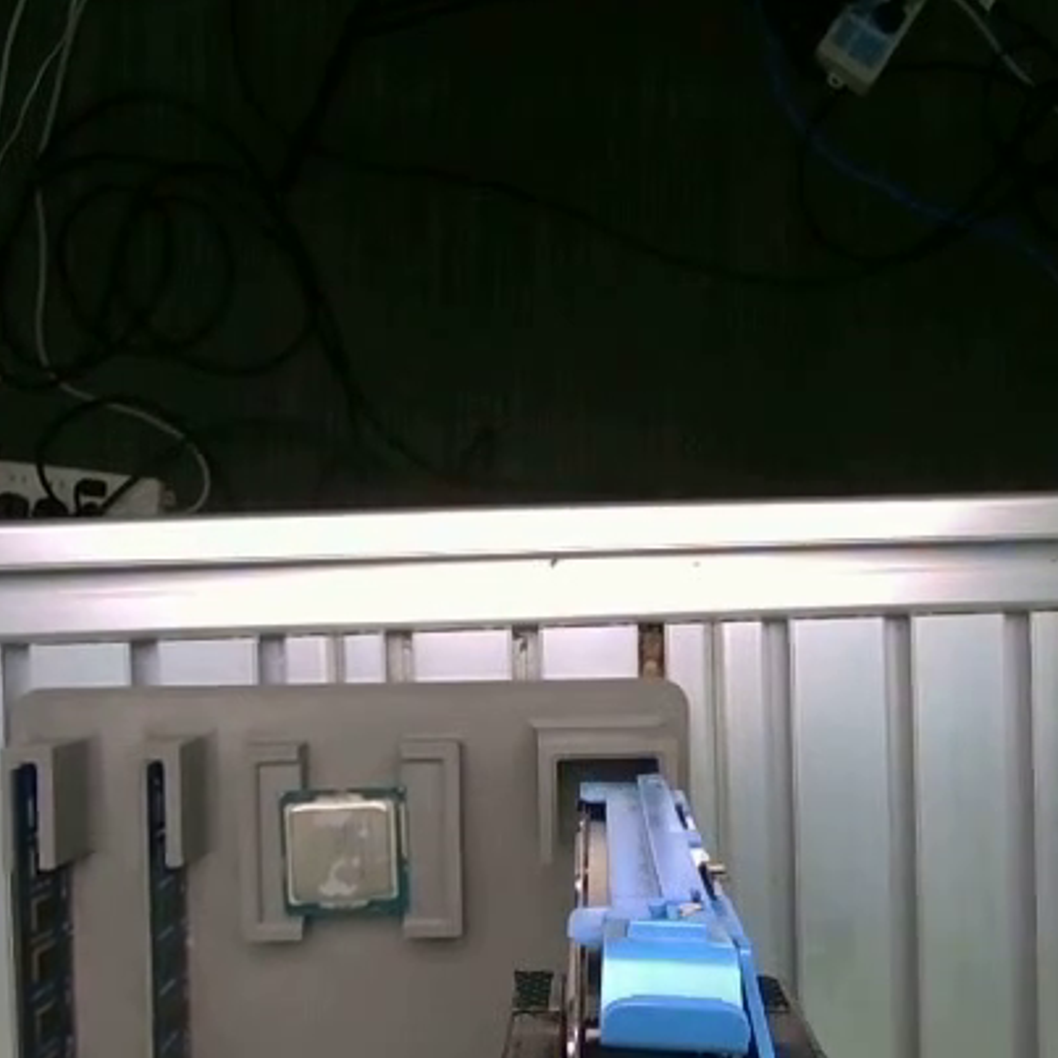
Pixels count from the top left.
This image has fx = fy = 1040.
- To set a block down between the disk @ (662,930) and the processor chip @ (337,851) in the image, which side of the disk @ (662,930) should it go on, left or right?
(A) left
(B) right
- (A)
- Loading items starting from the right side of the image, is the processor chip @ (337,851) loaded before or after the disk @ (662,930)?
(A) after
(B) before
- (A)
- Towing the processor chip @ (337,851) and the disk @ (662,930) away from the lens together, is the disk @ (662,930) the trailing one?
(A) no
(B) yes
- (B)
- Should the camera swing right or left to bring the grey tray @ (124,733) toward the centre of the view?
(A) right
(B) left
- (B)
